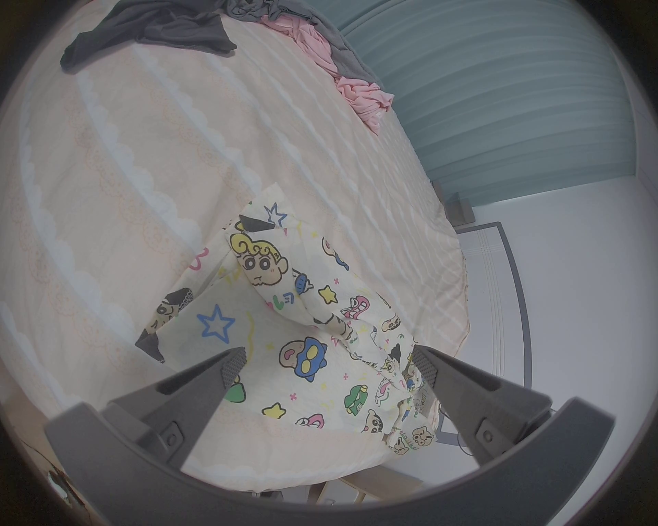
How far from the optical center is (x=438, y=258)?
677 mm

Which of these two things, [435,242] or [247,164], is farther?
[435,242]

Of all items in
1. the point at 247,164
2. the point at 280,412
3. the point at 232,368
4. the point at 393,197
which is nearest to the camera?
the point at 232,368

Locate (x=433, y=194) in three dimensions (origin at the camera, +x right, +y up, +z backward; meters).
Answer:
(0.669, 0.433, -0.983)

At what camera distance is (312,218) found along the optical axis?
0.663 ft

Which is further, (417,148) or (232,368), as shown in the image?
(417,148)

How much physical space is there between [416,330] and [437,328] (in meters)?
0.23

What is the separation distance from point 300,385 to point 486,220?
1741 millimetres

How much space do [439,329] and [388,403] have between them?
41.3 centimetres

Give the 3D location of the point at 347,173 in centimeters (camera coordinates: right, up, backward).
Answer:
(3.2, 15.0, -27.8)

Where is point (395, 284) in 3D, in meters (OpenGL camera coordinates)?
(0.136, -0.044, -0.343)

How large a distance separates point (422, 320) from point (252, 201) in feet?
1.53

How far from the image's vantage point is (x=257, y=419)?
0.380 feet

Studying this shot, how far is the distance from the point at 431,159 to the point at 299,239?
1.57 metres

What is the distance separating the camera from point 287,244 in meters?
0.15

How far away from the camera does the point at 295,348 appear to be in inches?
5.75

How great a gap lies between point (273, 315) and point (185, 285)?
2.83 inches

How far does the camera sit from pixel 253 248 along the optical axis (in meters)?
0.14

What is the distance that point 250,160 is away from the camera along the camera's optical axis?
153 mm

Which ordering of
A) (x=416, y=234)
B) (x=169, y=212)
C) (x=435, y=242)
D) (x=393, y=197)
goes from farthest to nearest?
(x=435, y=242) → (x=416, y=234) → (x=393, y=197) → (x=169, y=212)

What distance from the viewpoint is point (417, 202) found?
2.012ft

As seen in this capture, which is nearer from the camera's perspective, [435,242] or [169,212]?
[169,212]

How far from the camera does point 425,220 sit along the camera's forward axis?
2.085ft
